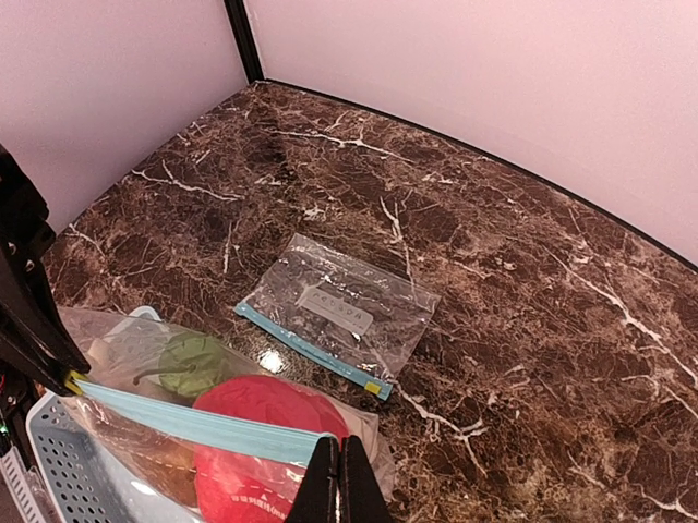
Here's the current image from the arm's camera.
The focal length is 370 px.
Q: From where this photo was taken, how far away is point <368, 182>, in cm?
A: 52.6 cm.
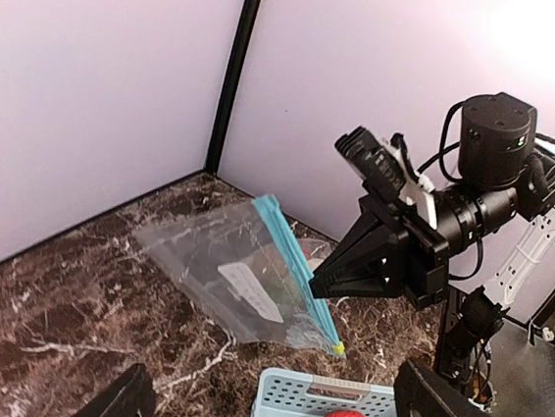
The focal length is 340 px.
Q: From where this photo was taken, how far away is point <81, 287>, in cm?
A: 47.1 cm.
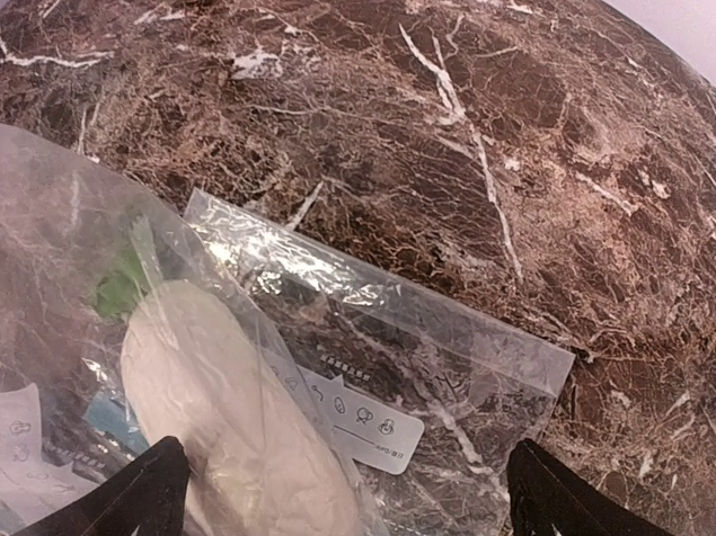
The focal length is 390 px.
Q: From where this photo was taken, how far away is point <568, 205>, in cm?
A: 18.4 cm.
